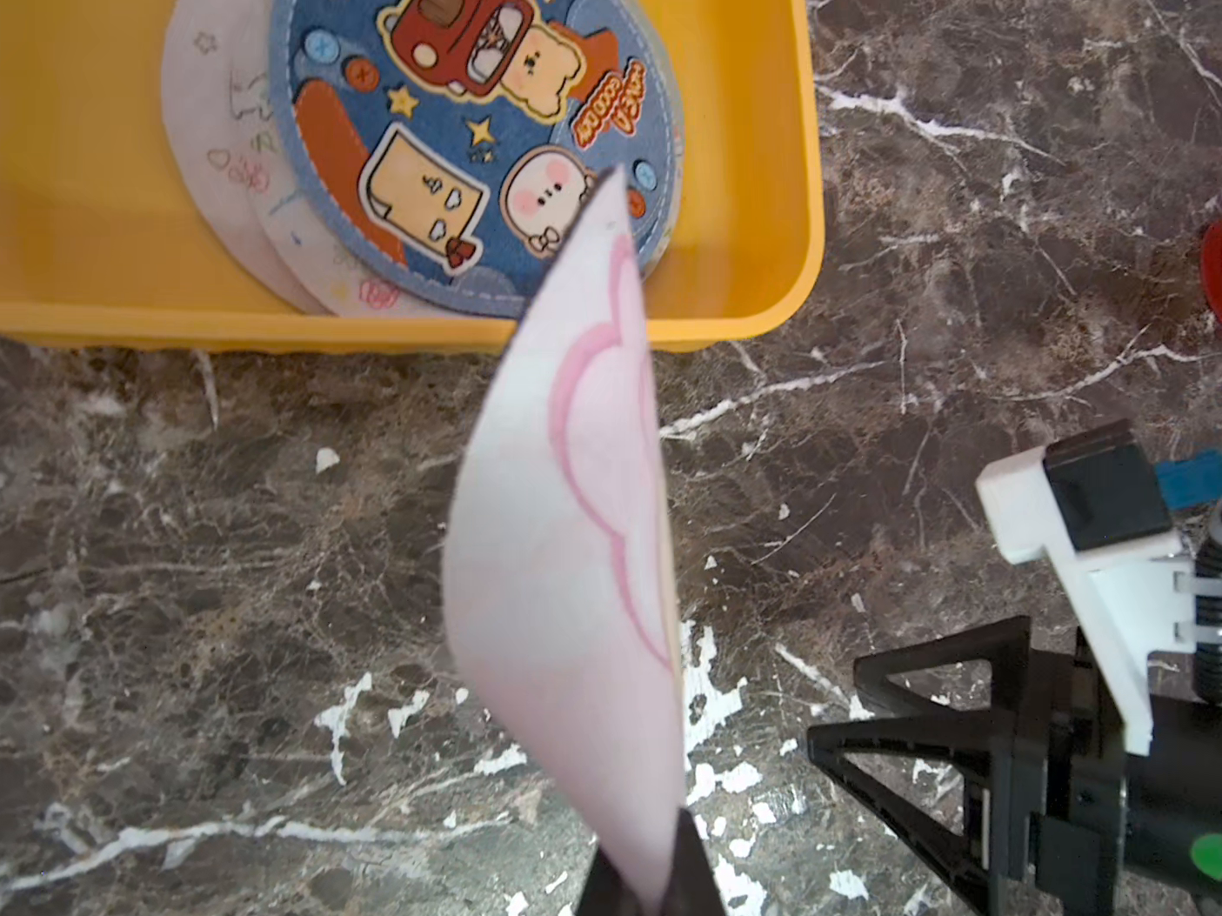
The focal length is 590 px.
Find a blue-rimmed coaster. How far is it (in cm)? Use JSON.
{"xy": [461, 103], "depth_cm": 25.7}
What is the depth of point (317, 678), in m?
0.250
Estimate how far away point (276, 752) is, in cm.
24.4
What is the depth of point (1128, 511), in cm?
17.5
